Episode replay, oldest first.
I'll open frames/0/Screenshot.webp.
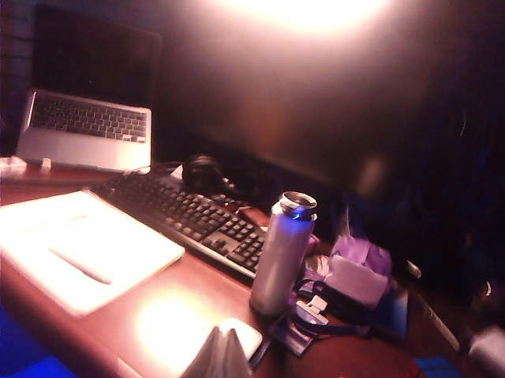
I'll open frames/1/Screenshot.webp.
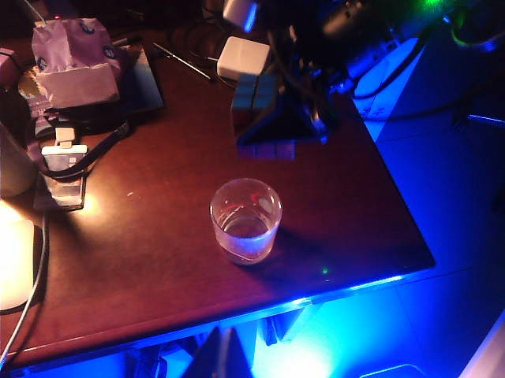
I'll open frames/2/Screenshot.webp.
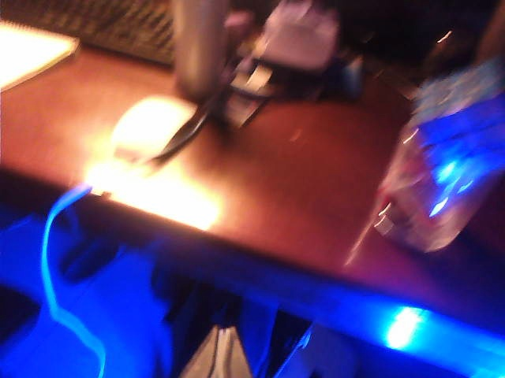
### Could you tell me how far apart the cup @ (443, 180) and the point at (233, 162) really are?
197 millimeters

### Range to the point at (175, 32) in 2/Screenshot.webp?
437 millimeters

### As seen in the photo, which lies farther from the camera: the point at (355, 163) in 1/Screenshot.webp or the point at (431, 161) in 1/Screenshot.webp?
the point at (431, 161) in 1/Screenshot.webp

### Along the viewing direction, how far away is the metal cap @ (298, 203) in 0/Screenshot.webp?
523 millimeters

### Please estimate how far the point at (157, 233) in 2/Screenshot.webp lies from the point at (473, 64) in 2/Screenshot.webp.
613 millimeters

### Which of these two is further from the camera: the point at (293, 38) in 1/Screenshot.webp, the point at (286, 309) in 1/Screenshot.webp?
the point at (286, 309) in 1/Screenshot.webp

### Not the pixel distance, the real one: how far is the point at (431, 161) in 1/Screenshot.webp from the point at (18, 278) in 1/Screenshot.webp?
1567 millimeters

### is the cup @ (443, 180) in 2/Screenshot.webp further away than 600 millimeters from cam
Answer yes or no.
no

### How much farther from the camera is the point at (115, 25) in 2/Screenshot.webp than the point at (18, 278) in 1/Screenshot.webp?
131 millimeters

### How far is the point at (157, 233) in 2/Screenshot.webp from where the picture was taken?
311 millimeters

